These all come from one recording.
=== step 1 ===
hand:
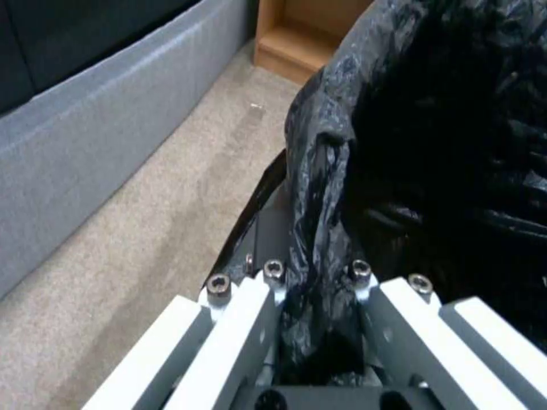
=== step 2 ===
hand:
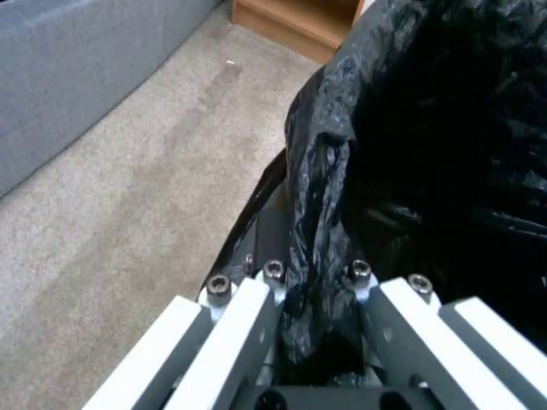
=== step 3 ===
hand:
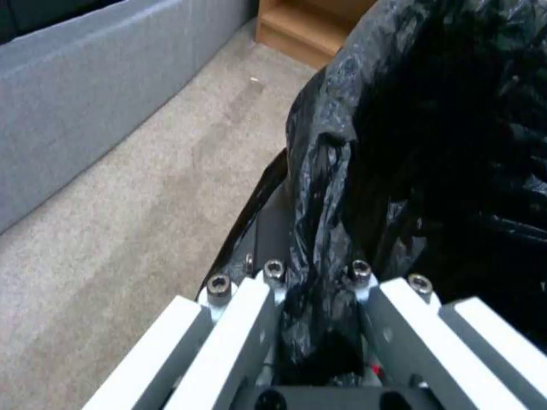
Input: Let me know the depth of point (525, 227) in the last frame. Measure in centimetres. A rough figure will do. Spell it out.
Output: eighteen centimetres
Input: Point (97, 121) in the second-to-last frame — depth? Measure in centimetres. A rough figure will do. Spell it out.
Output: fifty-five centimetres
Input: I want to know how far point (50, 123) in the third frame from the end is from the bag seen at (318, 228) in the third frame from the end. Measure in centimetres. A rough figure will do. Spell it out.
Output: forty-five centimetres
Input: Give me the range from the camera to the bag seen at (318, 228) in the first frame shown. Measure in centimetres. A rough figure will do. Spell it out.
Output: ten centimetres
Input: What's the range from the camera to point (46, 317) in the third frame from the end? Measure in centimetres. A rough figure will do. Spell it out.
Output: forty-one centimetres
